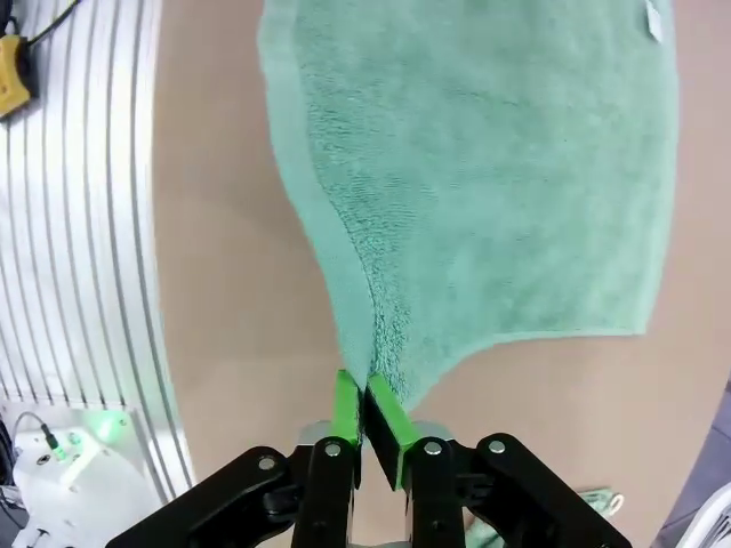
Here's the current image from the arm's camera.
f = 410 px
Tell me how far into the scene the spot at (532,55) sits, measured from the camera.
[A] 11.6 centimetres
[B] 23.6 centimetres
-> [B] 23.6 centimetres
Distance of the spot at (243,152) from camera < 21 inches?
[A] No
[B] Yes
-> [B] Yes
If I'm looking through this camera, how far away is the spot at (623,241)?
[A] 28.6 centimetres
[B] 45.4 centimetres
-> [A] 28.6 centimetres
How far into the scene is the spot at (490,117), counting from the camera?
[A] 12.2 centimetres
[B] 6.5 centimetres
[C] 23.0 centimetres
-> [C] 23.0 centimetres
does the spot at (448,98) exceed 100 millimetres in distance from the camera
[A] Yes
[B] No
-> [A] Yes
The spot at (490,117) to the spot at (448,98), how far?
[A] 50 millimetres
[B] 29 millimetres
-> [B] 29 millimetres
